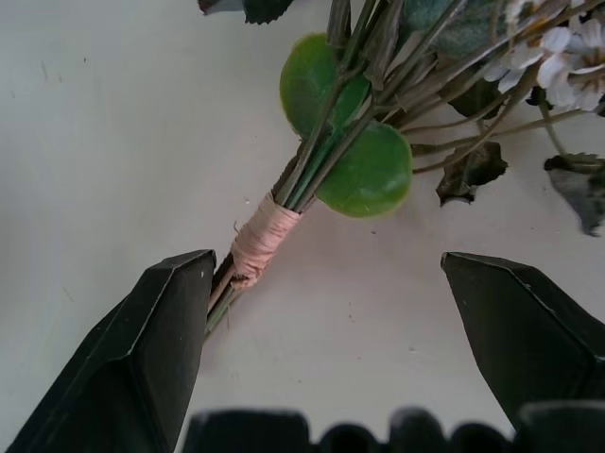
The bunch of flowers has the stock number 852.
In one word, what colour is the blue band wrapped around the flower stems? Pink
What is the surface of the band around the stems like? It looks creased, with lines running around the stems where it is wound.
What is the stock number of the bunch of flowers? The stock number of the bunch of flowers is 852.
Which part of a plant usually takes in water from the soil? The roots usually take in water from the soil.
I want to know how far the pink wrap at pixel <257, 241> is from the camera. About 119 millimetres.
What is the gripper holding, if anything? The gripper doesn't appear to be holding anything, as its jaws are spread apart.
